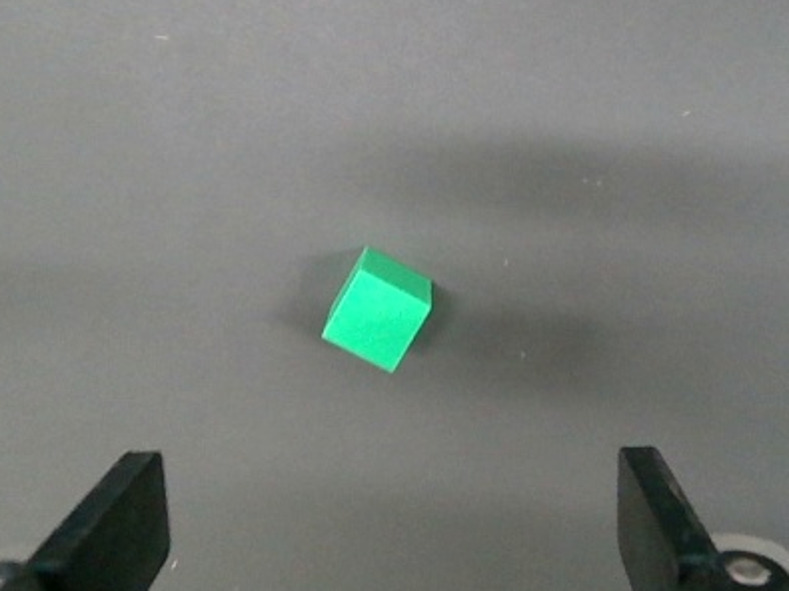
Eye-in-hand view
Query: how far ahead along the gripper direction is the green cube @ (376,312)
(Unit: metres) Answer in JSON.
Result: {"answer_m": 0.162}
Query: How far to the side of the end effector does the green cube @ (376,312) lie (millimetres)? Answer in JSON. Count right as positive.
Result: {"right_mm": -18}
